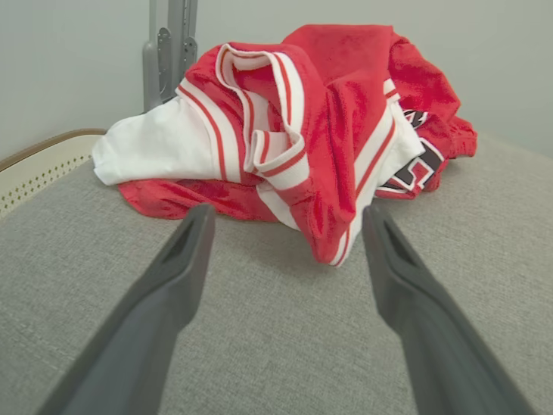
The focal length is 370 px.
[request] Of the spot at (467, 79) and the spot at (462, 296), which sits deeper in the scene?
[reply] The spot at (467, 79)
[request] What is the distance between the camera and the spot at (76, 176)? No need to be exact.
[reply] 28 centimeters
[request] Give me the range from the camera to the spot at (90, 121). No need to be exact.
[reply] 73 centimeters
